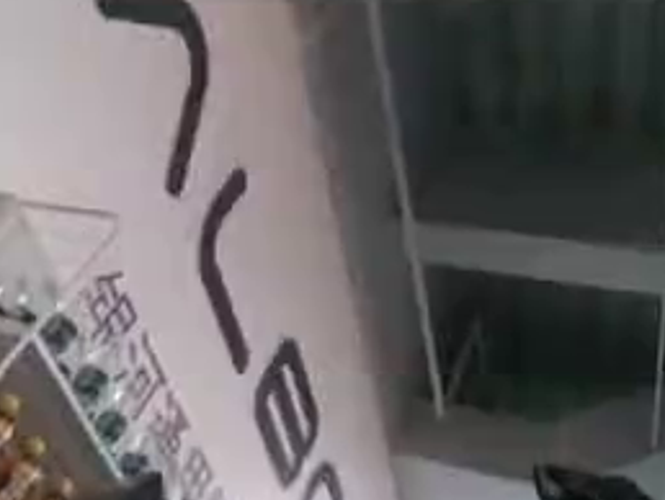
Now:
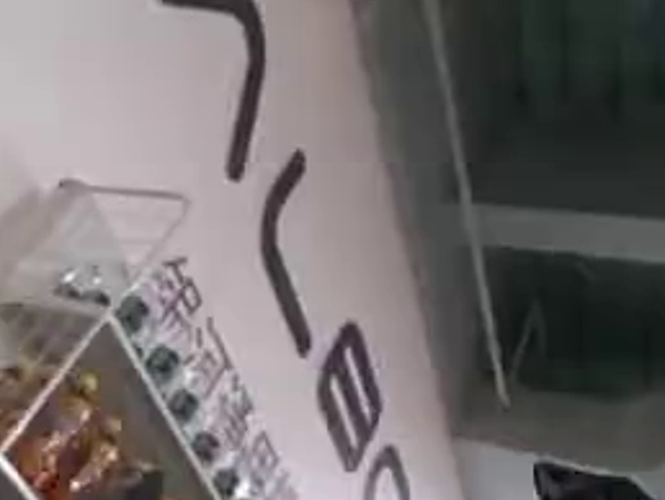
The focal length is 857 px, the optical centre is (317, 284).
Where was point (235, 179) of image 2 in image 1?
[174, 195]
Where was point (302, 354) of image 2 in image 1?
[240, 370]
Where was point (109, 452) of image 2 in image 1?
[31, 473]
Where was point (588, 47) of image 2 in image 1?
[530, 73]
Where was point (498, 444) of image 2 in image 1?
[437, 461]
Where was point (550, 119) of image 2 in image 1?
[492, 142]
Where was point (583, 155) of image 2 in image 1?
[523, 179]
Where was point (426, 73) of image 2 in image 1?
[370, 93]
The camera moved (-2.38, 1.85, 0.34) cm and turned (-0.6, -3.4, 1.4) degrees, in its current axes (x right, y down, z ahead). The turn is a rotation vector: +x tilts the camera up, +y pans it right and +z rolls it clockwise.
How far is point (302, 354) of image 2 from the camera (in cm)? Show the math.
Same point in image 1: (240, 370)
Lens distortion: small
Corrected for the turn = (240, 370) rotated by (0.6, 3.4, -1.4) degrees = (293, 362)
Parallax in x = 293 - 302 = -9 px, too small to triangulate
Depth by eye ≈ 187.3 cm
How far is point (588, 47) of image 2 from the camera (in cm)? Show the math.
Same point in image 1: (530, 73)
Lens distortion: small
Corrected for the turn = (530, 73) rotated by (0.6, 3.4, -1.4) degrees = (580, 54)
Parallax in x = 580 - 588 = -8 px, too small to triangulate
Depth by eye ≈ 245.9 cm
